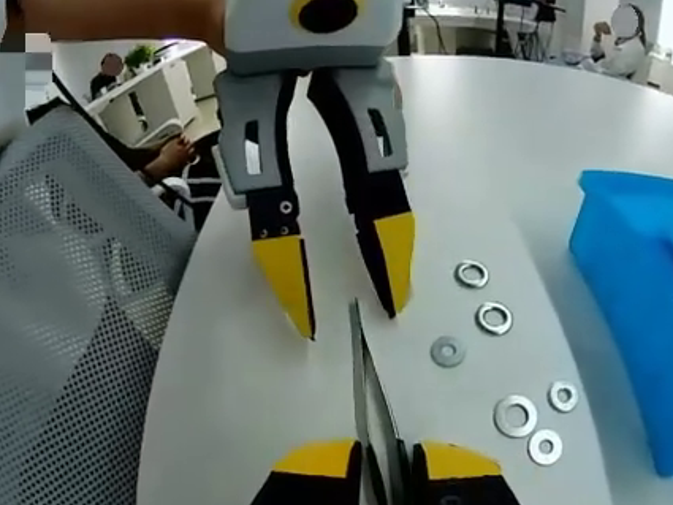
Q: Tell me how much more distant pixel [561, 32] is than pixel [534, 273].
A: around 233.0 centimetres
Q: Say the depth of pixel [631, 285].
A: around 11.0 centimetres
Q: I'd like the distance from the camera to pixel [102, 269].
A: around 18.5 centimetres
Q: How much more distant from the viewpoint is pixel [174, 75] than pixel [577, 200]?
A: around 240.2 centimetres
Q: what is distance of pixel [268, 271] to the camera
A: around 13.9 centimetres
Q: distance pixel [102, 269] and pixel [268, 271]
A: around 13.8 centimetres
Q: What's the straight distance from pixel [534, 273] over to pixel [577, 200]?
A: around 9.6 centimetres
